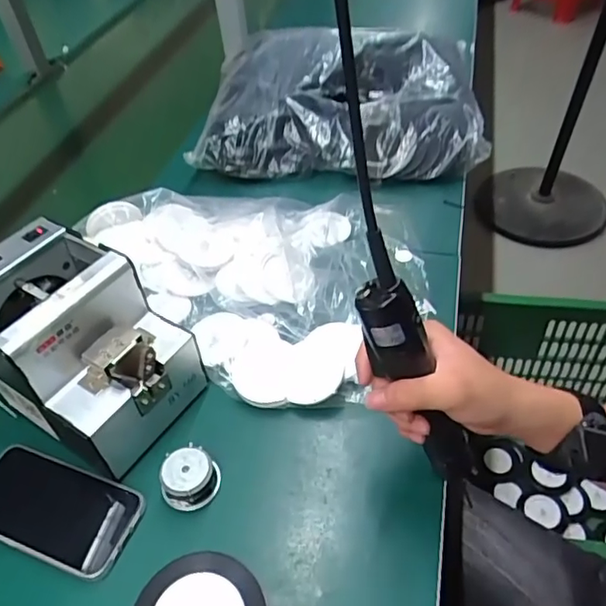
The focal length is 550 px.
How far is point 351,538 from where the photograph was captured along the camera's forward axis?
44.2 centimetres

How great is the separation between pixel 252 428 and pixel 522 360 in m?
0.815

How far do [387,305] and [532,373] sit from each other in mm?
938

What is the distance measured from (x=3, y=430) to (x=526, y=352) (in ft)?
3.170

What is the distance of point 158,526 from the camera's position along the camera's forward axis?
1.481 ft

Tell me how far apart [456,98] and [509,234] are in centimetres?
113.5

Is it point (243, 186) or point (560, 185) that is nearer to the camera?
point (243, 186)

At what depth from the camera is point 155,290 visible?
0.627 metres

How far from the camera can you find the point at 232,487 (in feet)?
1.563

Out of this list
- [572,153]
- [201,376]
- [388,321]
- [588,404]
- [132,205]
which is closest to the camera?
[388,321]

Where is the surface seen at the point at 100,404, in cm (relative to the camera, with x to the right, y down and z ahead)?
(-16.6, 8.3, 45.1)

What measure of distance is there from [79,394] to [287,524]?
0.662 feet

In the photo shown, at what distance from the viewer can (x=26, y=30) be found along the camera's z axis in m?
1.045

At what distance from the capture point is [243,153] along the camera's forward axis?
78.1 centimetres

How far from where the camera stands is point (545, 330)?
1084 millimetres

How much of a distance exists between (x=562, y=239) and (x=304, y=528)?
1720mm

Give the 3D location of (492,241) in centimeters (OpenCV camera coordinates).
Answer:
(62.8, -20.4, 182.3)

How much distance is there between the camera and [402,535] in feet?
1.460

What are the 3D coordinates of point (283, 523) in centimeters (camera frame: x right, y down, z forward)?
(-1.6, 18.2, 45.5)

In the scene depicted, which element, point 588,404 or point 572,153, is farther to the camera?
point 572,153

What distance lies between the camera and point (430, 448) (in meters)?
0.438

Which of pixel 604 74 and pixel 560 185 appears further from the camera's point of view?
pixel 560 185

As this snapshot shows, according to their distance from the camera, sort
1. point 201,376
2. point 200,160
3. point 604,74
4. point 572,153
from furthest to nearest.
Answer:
1. point 572,153
2. point 604,74
3. point 200,160
4. point 201,376
